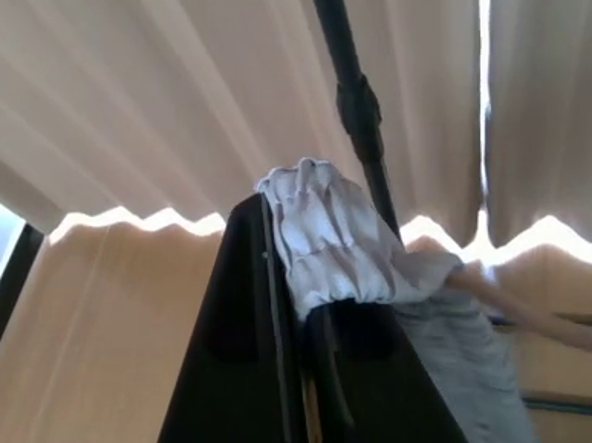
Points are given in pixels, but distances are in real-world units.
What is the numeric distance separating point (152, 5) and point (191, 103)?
20.8cm

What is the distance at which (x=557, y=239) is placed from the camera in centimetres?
111.2

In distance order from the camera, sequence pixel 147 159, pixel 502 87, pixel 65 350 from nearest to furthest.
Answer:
pixel 502 87
pixel 147 159
pixel 65 350

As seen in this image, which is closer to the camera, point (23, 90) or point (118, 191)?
point (23, 90)

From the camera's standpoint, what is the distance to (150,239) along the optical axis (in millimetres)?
1468

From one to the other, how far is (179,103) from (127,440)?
840 mm

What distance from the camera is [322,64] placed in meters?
0.746

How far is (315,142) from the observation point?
3.157ft

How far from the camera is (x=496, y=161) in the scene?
2.952 ft

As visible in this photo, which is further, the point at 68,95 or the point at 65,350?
the point at 65,350

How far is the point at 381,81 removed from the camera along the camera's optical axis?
824 mm

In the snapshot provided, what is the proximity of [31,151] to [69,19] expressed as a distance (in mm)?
567

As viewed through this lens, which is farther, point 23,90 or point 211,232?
point 211,232

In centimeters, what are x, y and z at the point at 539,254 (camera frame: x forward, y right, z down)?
(112.5, 51.2, 7.0)

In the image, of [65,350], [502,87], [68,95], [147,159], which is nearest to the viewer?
[502,87]

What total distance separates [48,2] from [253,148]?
438 mm

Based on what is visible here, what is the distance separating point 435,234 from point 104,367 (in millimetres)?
922

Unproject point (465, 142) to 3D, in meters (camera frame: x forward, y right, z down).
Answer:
(0.861, 0.275, -0.130)

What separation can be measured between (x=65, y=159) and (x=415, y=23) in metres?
0.898

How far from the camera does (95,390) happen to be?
4.226ft

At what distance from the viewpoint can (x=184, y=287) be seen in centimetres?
135.2

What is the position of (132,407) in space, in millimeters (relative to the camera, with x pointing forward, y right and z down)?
(1234, -419, 474)

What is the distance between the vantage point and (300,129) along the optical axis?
0.936 m
